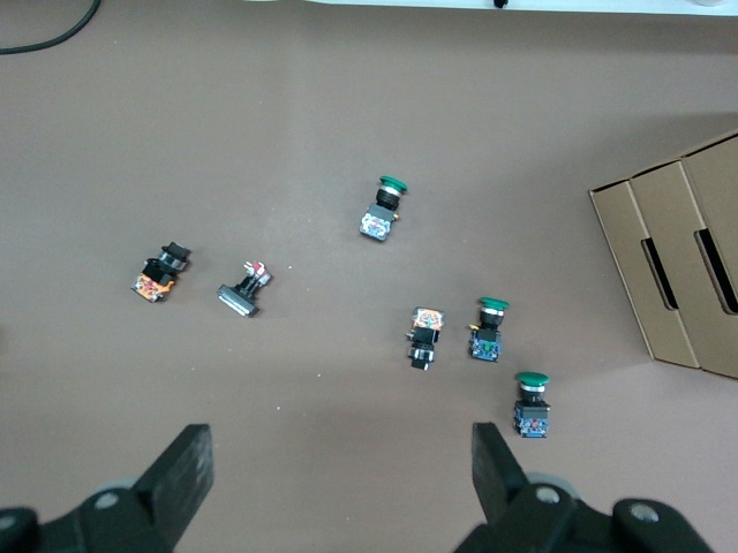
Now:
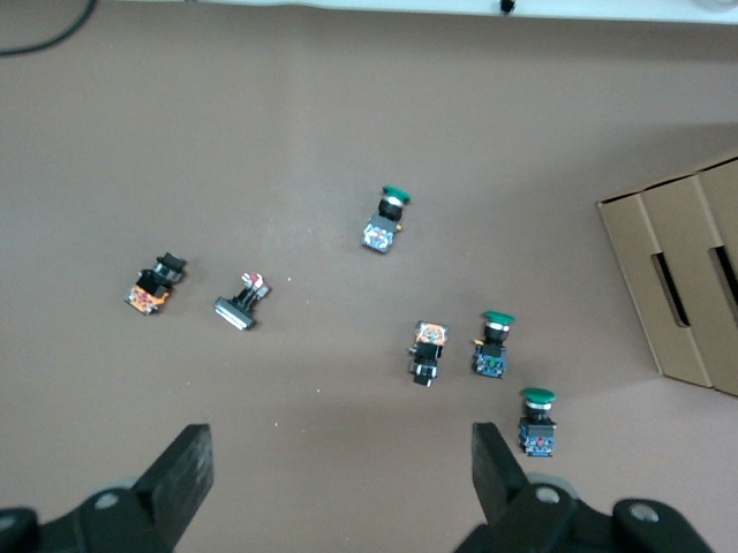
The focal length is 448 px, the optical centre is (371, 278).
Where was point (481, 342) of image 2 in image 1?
[476, 327]
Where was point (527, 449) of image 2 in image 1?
[522, 431]
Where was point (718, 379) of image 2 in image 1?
[706, 360]
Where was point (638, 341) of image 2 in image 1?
[630, 326]
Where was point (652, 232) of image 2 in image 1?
[640, 218]
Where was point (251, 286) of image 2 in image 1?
[254, 274]
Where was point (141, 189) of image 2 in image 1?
[146, 181]
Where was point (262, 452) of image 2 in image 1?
[265, 434]
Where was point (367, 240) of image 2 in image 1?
[365, 228]
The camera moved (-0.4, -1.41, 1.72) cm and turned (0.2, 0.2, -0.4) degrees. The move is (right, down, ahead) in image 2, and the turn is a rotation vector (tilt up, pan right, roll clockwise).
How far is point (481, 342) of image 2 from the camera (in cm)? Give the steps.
Match in image 1: (476, 327)
Lens distortion: small
Corrected for the turn = (476, 327) rotated by (-0.2, -0.2, 0.4) degrees = (474, 329)
Parallax in y = 329 - 342 = -13 px
Pixels from centre = 329 - 278 = 51 px
Depth = (focal length * move down - pixels from centre * move ahead) / parallax = (448 * (-1.41) - 51 * 1.72) / (-13) = (-631.68 - 87.72) / (-13) = -719.4 / (-13) = 55.3 cm
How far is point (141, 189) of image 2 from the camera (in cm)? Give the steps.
Match in image 1: (146, 181)
Lens distortion: small
Corrected for the turn = (146, 181) rotated by (-0.2, -0.2, 0.4) degrees = (145, 181)
Parallax in y = 181 - 189 = -8 px, too small to triangulate
Estimated depth: about 56.2 cm
